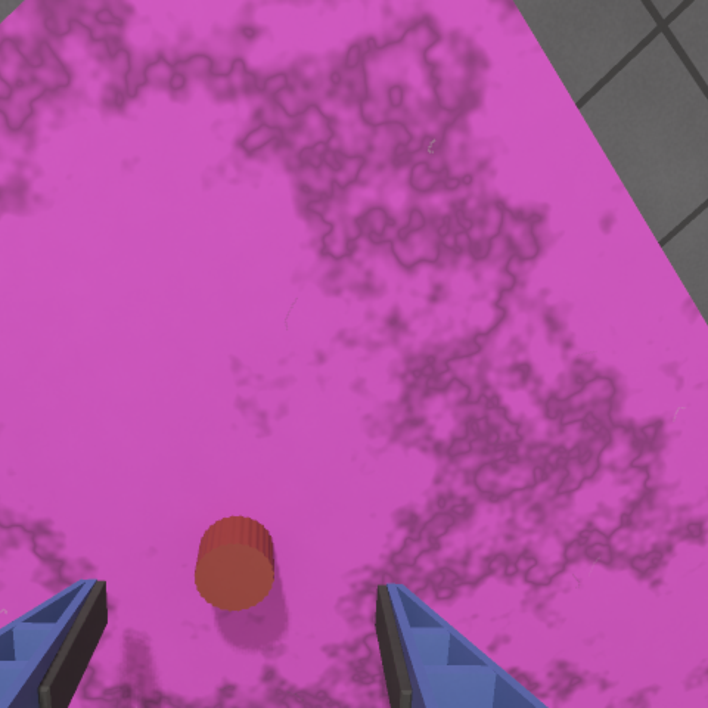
1. Which side would I find point 154,518 on relative to my fingers, left or right?
left
2. In the camera on the hand, the cap is how much up or down from the gripper center line, in inches?
0.3 up
3. pointing at point 570,633: required horizontal and vertical move
Use inches.
3.5 right, then 1.1 down
4. how far point 457,0 from gripper fingers
Use inches.
5.4
5. In this camera frame, is point 154,518 above or below where the gripper is pointing, i.e. should it move up or down?
up
